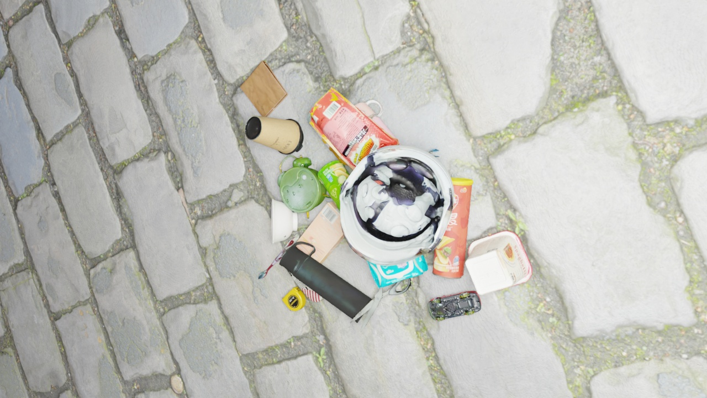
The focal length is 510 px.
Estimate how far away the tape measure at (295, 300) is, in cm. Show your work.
Opposite edges: (286, 307), (303, 292)
Actual size across the view ~ 5.9 cm
Size in the image = sqrt((303 - 286)**2 + (307 - 292)**2) = 23 px
Depth = focal length * actual size / size in the image = 510 * 5.9 / 23 = 130.8 cm
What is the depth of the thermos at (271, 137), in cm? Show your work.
Opposite edges: (245, 133), (303, 138)
Actual size across the view ~ 14.6 cm
Size in the image = sqrt((303 - 245)**2 + (138 - 133)**2) = 58 px
Depth = focal length * actual size / size in the image = 510 * 14.6 / 58 = 128.4 cm
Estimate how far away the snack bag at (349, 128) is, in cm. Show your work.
Opposite edges: (329, 89), (397, 144)
Actual size across the view ~ 19.5 cm
Size in the image = sqrt((397 - 329)**2 + (144 - 89)**2) = 87 px
Depth = focal length * actual size / size in the image = 510 * 19.5 / 87 = 114.3 cm
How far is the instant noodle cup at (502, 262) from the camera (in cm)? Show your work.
Opposite edges: (468, 272), (526, 252)
Actual size across the view ~ 12.6 cm
Size in the image = sqrt((526 - 468)**2 + (272 - 252)**2) = 61 px
Depth = focal length * actual size / size in the image = 510 * 12.6 / 61 = 105.3 cm
